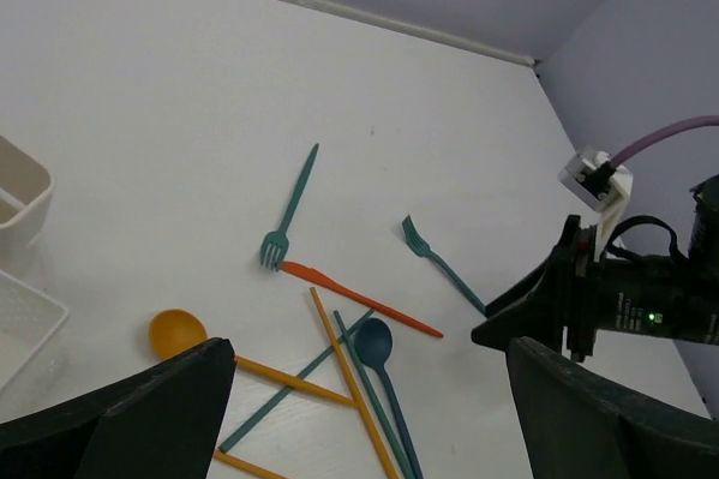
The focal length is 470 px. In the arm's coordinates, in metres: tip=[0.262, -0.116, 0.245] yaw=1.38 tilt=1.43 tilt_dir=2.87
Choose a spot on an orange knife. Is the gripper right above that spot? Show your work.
Orange knife: at (294, 269)
Going straight down, the gripper lands at: (209, 463)
Error right in the picture ≈ 0.044 m
Error up in the picture ≈ 0.172 m
Picture right, in the arm's axes = (cos(yaw), sin(yaw)) = (cos(1.38), sin(1.38)) = (0.190, 0.982)
Picture up, in the arm's axes = (-sin(yaw), cos(yaw)) = (-0.982, 0.190)
Move = error right · picture right + error up · picture up = 0.044 · (0.190, 0.982) + 0.172 · (-0.982, 0.190) = (-0.161, 0.076) m
Target = tip + move = (0.262, -0.116) + (-0.161, 0.076) = (0.101, -0.040) m
Distance to move = √((-0.161)² + 0.076²) = 0.178 m
Lined up (within 0.02 m)? 0.178 ≥ 0.02, so no
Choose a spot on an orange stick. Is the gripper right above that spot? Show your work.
Orange stick: at (372, 429)
Going straight down, the gripper lands at: (209, 463)
Error right in the picture ≈ 0.128 m
Error up in the picture ≈ 0.039 m
Picture right, in the arm's axes = (cos(yaw), sin(yaw)) = (cos(1.38), sin(1.38)) = (0.190, 0.982)
Picture up, in the arm's axes = (-sin(yaw), cos(yaw)) = (-0.982, 0.190)
Move = error right · picture right + error up · picture up = 0.128 · (0.190, 0.982) + 0.039 · (-0.982, 0.190) = (-0.014, 0.133) m
Target = tip + move = (0.262, -0.116) + (-0.014, 0.133) = (0.248, 0.017) m
Distance to move = √((-0.014)² + 0.133²) = 0.134 m
Lined up (within 0.02 m)? 0.134 ≥ 0.02, so no
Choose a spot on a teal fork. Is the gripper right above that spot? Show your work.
Teal fork: at (417, 245)
Going straight down, the gripper lands at: (209, 463)
Error right in the picture ≈ 0.179 m
Error up in the picture ≈ 0.245 m
Picture right, in the arm's axes = (cos(yaw), sin(yaw)) = (cos(1.38), sin(1.38)) = (0.190, 0.982)
Picture up, in the arm's axes = (-sin(yaw), cos(yaw)) = (-0.982, 0.190)
Move = error right · picture right + error up · picture up = 0.179 · (0.190, 0.982) + 0.245 · (-0.982, 0.190) = (-0.207, 0.222) m
Target = tip + move = (0.262, -0.116) + (-0.207, 0.222) = (0.055, 0.106) m
Distance to move = √((-0.207)² + 0.222²) = 0.304 m
Lined up (within 0.02 m)? 0.304 ≥ 0.02, so no
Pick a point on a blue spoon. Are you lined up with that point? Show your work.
Blue spoon: at (375, 336)
Going straight down, the gripper lands at: (209, 463)
Error right in the picture ≈ 0.124 m
Error up in the picture ≈ 0.121 m
Picture right, in the arm's axes = (cos(yaw), sin(yaw)) = (cos(1.38), sin(1.38)) = (0.190, 0.982)
Picture up, in the arm's axes = (-sin(yaw), cos(yaw)) = (-0.982, 0.190)
Move = error right · picture right + error up · picture up = 0.124 · (0.190, 0.982) + 0.121 · (-0.982, 0.190) = (-0.095, 0.145) m
Target = tip + move = (0.262, -0.116) + (-0.095, 0.145) = (0.167, 0.029) m
Distance to move = √((-0.095)² + 0.145²) = 0.173 m
Lined up (within 0.02 m)? 0.173 ≥ 0.02, so no
